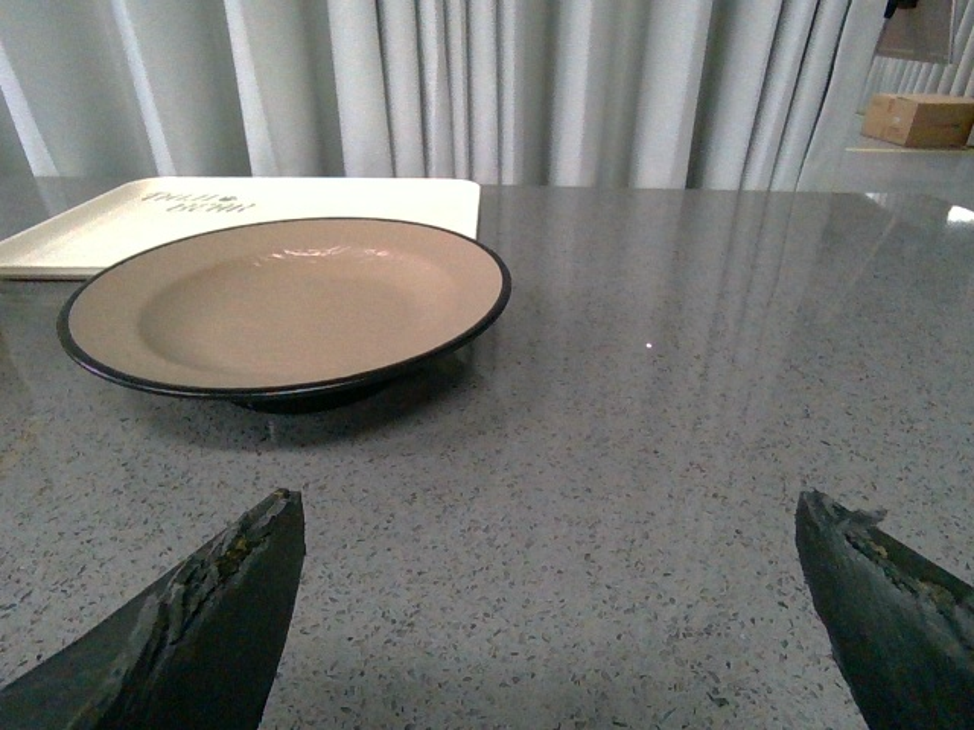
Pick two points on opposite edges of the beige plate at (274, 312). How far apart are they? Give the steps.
Physical span ≈ 21.0 cm
Edges: (58, 334), (508, 299)
Apparent span = √((508 − 58)² + (334 − 299)²) = 451 px
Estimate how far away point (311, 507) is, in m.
0.240
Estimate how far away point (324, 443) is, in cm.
27.7
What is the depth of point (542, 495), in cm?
25.0
